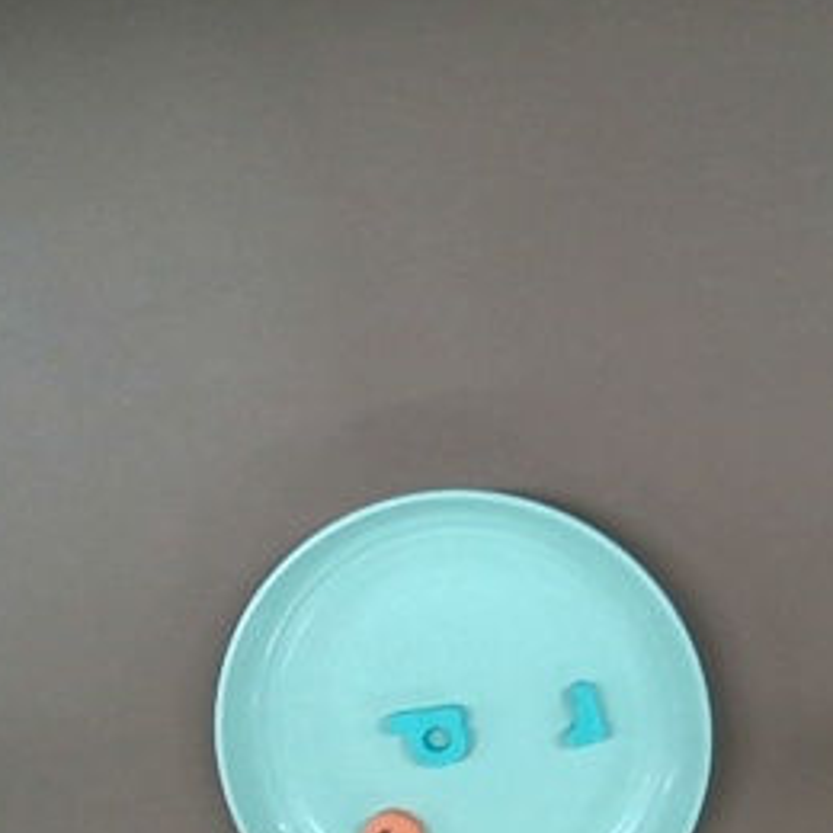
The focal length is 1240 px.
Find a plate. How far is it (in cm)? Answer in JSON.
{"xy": [462, 677], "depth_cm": 51.2}
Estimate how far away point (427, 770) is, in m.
0.52
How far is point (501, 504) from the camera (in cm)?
48.2
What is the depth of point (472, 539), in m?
0.50
